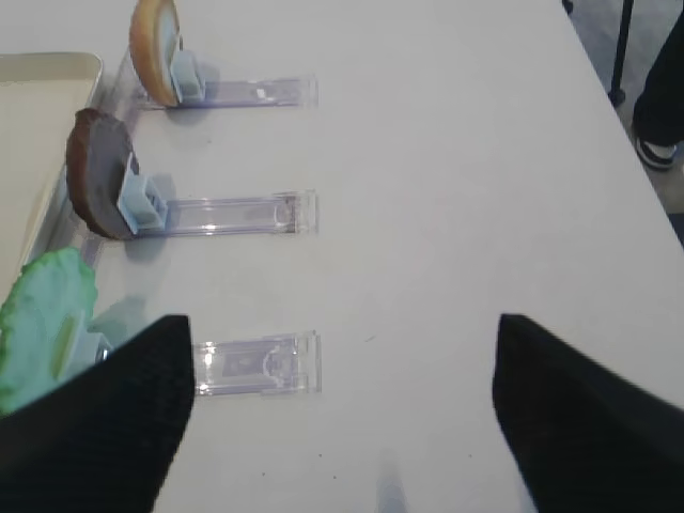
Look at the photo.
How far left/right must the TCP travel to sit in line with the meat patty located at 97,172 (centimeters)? left by 16 cm
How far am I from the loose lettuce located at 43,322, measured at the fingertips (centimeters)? around 22 cm
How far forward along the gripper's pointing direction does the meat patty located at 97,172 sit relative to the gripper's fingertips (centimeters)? around 23 cm
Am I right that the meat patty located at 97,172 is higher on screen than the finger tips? yes
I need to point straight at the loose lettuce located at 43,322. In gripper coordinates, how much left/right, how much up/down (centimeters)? left by 16 cm; down by 7 cm
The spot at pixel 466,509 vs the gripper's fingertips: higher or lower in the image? lower
